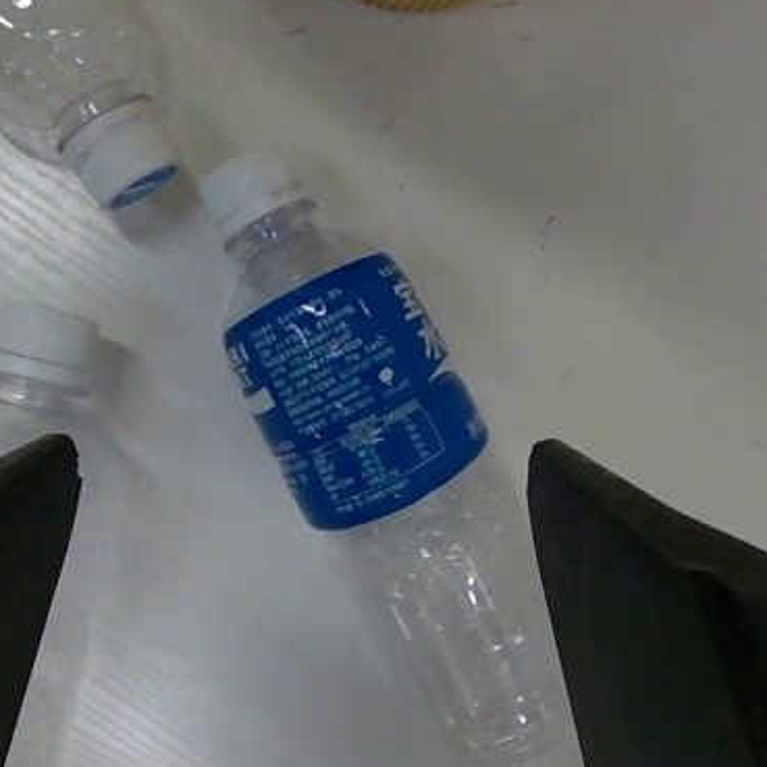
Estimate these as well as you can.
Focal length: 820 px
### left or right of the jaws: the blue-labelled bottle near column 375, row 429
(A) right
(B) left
A

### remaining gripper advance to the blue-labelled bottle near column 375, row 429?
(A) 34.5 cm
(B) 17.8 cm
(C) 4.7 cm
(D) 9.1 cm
C

